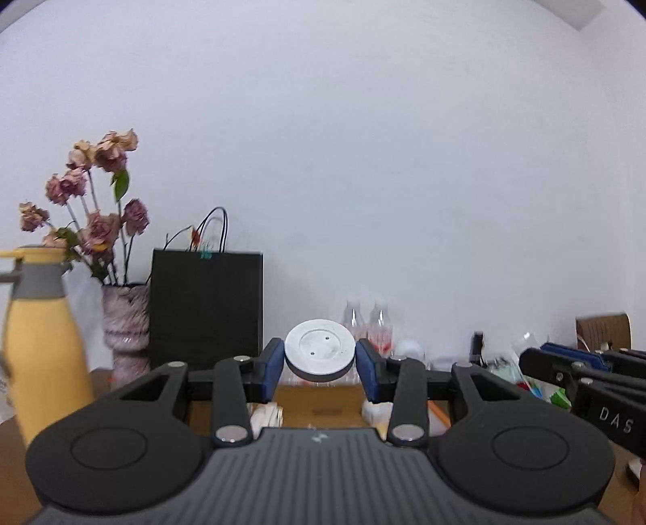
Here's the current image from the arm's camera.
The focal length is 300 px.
Distance from the surface at <129, 472> to the surface at <465, 46>, in inches? Answer in JSON.
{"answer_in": 48.3}
what is distance of the surface at <167, 377> to the camera
Measure in inches. Answer in JSON.
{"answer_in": 3.3}
For this image, is the surface at <108, 200> less than 70 in away from the camera? Answer in JSON.
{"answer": true}
Can you tell how far the surface at <211, 184> is from the camera, in inches? Answer in JSON.
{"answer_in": 27.4}
In terms of distance to the camera, which is greater: the surface at <465, 46> or the surface at <129, 472>? Answer in JSON.
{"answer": "surface at <465, 46>"}
The surface at <540, 252> is how far from the camera, in inches? Answer in JSON.
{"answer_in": 30.4}
Distance from camera to the surface at <468, 377>: does it exceed 2 in? Answer in JSON.
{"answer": true}
